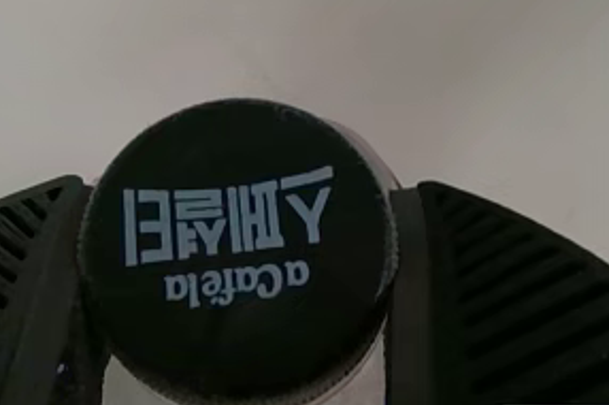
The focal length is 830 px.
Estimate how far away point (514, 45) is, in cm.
34.7
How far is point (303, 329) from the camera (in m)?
0.099
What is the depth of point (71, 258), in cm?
10.5
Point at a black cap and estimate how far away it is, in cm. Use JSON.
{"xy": [237, 235], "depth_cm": 10.4}
